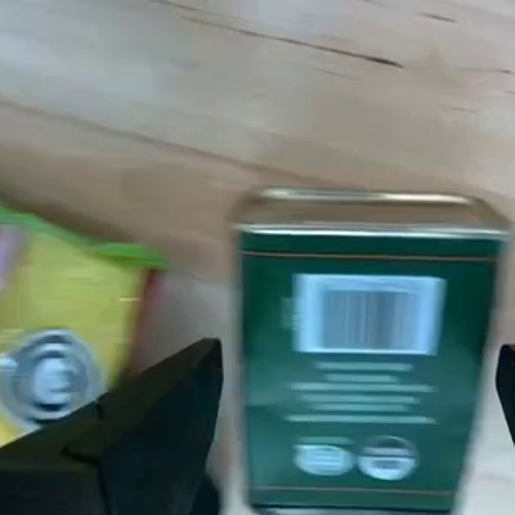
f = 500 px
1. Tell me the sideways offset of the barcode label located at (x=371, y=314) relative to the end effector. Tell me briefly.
Should be 0.002 m to the right.
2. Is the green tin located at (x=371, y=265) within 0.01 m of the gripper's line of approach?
nope
